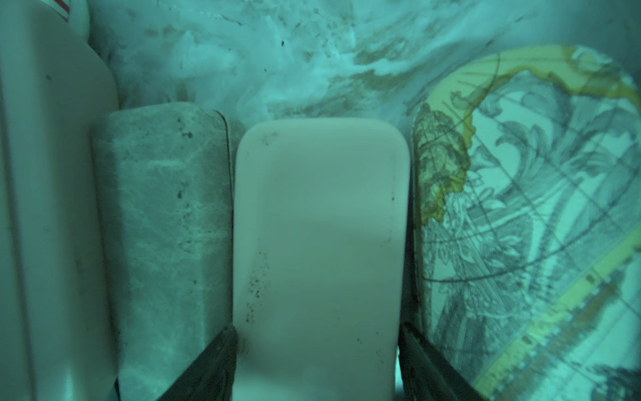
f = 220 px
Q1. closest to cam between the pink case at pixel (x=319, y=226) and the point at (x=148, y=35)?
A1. pink case at pixel (x=319, y=226)

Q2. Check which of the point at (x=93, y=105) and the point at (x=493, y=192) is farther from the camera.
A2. point at (x=93, y=105)

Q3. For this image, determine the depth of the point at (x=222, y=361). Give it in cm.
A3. 7.9

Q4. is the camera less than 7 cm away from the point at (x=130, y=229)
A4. nope

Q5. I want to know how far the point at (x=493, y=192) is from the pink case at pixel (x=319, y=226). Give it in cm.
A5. 5.6

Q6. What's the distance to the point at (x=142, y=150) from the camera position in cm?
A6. 9.0

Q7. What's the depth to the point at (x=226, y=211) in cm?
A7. 9.7

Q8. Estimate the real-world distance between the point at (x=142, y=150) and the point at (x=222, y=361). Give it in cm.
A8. 8.2

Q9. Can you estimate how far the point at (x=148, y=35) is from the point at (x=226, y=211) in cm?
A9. 11.3

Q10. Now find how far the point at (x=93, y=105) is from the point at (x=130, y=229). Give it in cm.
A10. 6.1

